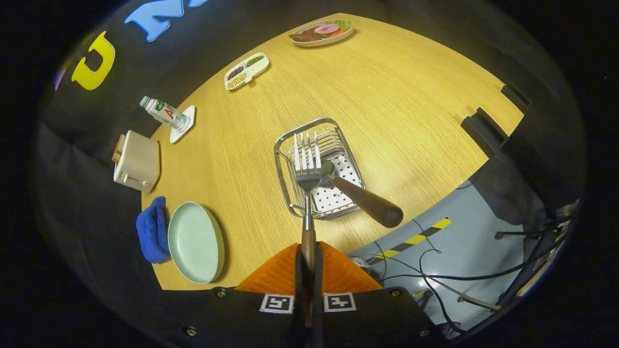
Measured point to point, the surface at (222, 195) and the surface at (346, 299) are 341 mm apart.
Measured point to point, the bottle located at (165, 111) and the surface at (229, 172) are 390 mm apart.
Measured point to point, the surface at (294, 117) and the surface at (202, 127) are 324 mm apart.
Measured point to point, the surface at (267, 98) and the surface at (256, 142) are 139 mm apart.
